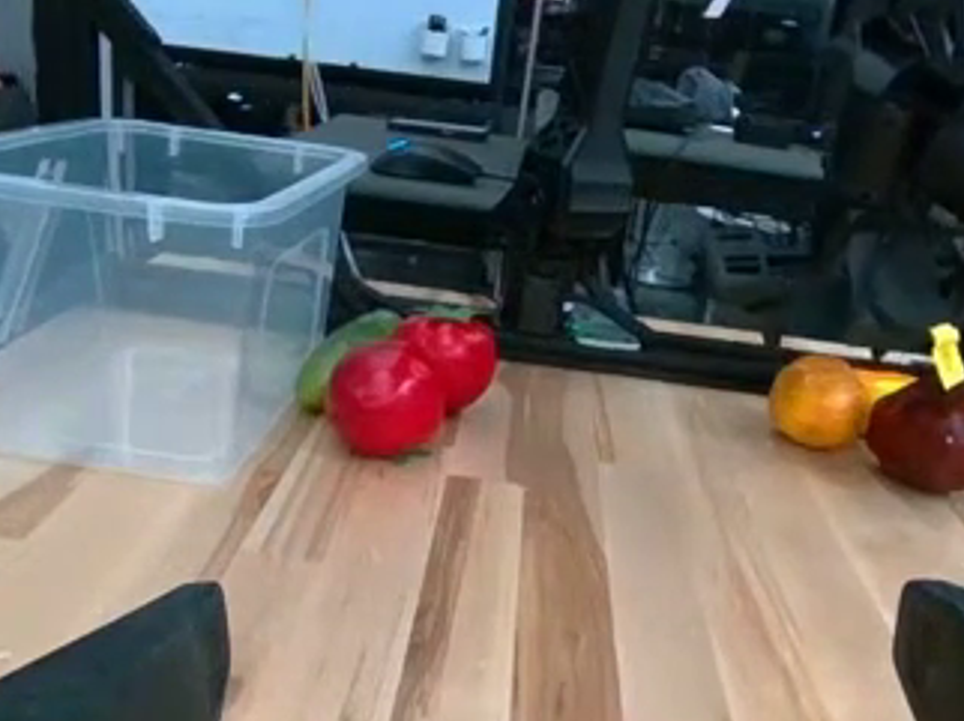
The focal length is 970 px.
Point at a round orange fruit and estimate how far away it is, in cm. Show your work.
Position in the image: (818, 399)
Endpoints: (770, 402), (866, 402)
Apparent span = 866 - 770 = 96 px
Physical span: about 6.2 cm
Depth = focal length * physical span / apparent span = 970 * 6.2 / 96 = 62.6 cm
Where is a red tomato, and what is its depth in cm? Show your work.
Position in the image: (387, 390)
Endpoints: (327, 399), (444, 399)
Apparent span = 444 - 327 = 117 px
Physical span: about 6.6 cm
Depth = focal length * physical span / apparent span = 970 * 6.6 / 117 = 54.7 cm
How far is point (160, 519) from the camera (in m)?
0.469
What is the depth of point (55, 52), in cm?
68.3
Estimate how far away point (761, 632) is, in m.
0.445
